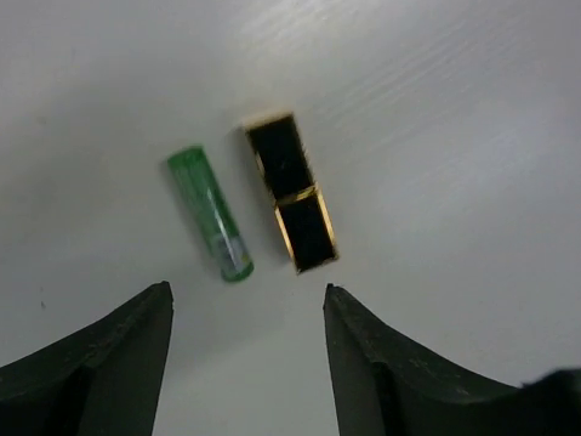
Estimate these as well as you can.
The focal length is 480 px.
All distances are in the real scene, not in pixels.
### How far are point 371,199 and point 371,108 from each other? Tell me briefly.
Approximately 4.6 cm.

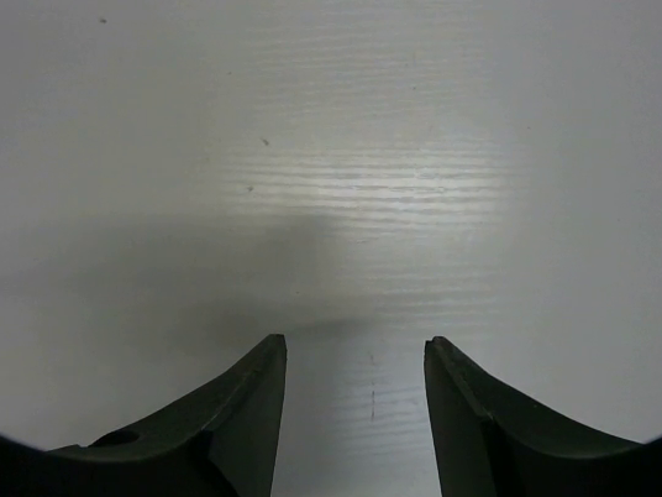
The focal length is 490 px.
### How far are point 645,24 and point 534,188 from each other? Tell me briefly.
Approximately 8.9 cm.

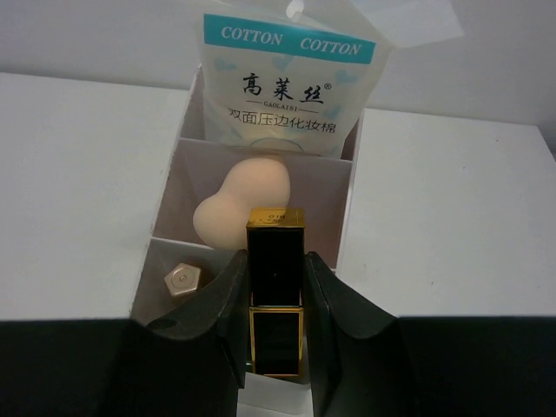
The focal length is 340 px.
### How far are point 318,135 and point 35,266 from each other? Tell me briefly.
Approximately 24.2 cm.

